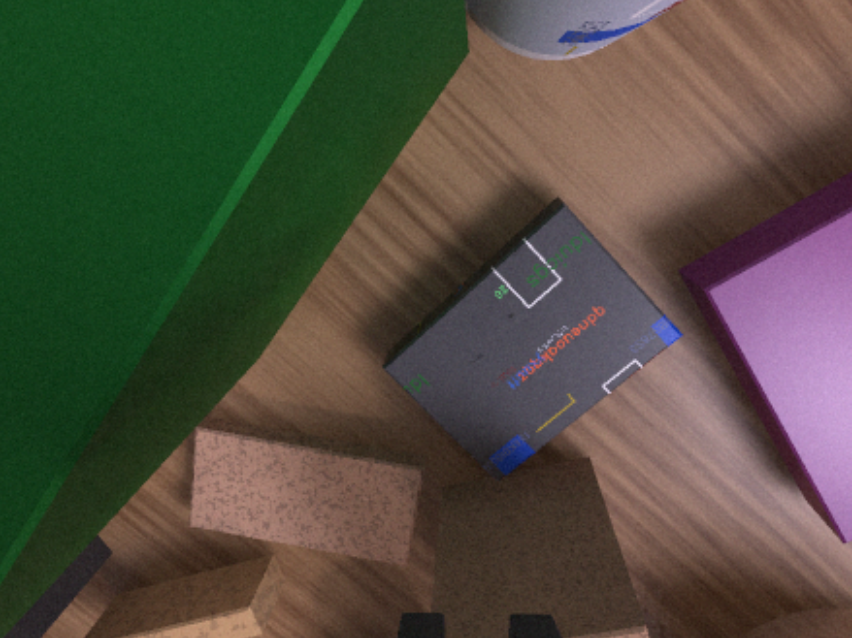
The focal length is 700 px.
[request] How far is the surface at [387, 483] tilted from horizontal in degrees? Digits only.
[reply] 0
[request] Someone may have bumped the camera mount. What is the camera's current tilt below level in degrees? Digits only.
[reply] 74
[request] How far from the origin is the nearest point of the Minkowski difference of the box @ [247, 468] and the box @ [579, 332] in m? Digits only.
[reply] 0.015
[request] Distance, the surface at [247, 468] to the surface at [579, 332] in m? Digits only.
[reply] 0.104
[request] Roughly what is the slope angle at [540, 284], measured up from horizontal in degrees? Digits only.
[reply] 0
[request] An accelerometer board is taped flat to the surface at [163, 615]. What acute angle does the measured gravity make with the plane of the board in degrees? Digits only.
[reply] 0
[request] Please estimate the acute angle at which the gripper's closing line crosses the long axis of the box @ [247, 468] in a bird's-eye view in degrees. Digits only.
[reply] 8
